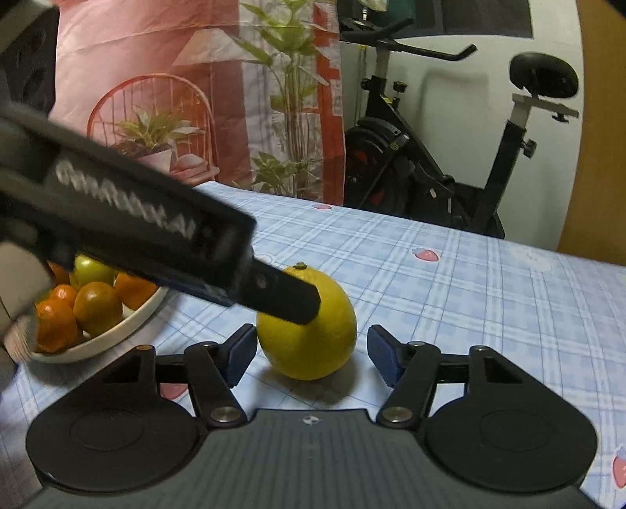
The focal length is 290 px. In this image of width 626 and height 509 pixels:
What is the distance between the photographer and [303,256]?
29.0 cm

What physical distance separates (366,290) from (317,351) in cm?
11.9

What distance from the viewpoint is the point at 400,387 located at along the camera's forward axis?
0.069 m

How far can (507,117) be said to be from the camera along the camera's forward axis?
0.811 meters

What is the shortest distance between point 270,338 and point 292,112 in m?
0.981

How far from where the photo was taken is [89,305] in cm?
17.1

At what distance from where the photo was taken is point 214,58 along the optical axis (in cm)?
71.2

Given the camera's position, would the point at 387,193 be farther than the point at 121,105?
Yes

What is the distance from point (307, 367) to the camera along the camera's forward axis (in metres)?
0.129

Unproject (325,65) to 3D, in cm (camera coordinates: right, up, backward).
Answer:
(5.5, 72.0, -90.5)

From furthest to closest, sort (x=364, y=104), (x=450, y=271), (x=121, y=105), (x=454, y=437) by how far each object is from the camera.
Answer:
1. (x=364, y=104)
2. (x=121, y=105)
3. (x=450, y=271)
4. (x=454, y=437)

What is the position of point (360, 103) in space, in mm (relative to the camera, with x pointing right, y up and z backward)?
(257, 800, -1321)

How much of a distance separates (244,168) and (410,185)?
2.021 ft

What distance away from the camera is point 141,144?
2.362 feet

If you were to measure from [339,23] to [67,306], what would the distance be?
47.61 inches

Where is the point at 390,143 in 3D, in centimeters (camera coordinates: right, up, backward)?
(29.5, 43.0, -98.9)

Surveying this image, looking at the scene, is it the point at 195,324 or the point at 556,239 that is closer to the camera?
the point at 195,324

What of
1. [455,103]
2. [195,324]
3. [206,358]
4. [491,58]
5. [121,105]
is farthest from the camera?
[455,103]

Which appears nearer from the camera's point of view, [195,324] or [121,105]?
[195,324]

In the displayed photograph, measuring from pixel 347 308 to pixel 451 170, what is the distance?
48.21 inches

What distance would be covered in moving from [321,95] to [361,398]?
3.475 feet

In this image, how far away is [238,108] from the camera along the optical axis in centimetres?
83.7

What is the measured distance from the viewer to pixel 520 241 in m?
0.927
